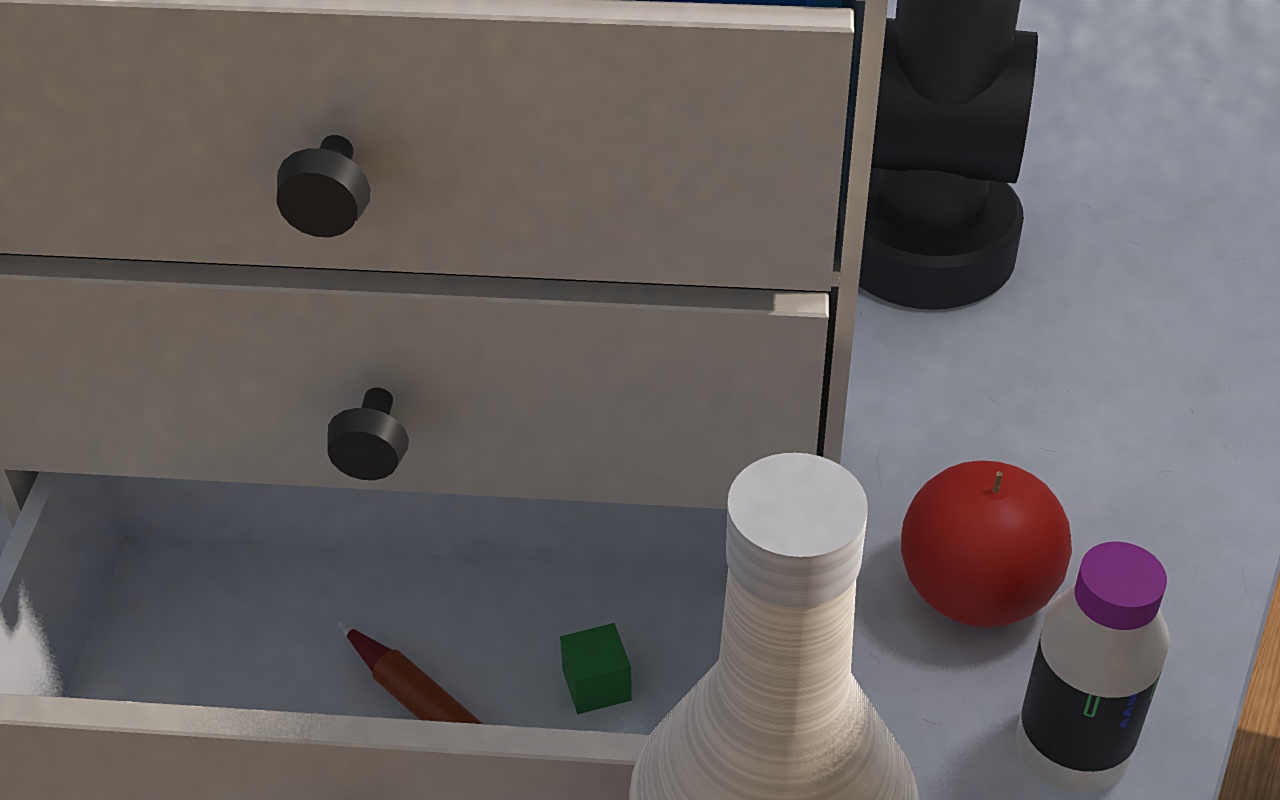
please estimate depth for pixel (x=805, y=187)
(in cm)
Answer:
50.9 centimeters
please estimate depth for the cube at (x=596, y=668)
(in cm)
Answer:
66.4 centimeters
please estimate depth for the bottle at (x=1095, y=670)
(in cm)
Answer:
60.8 centimeters
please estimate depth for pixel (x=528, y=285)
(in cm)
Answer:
55.6 centimeters
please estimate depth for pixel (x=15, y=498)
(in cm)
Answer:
66.1 centimeters
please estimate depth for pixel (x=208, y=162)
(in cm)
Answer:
52.2 centimeters
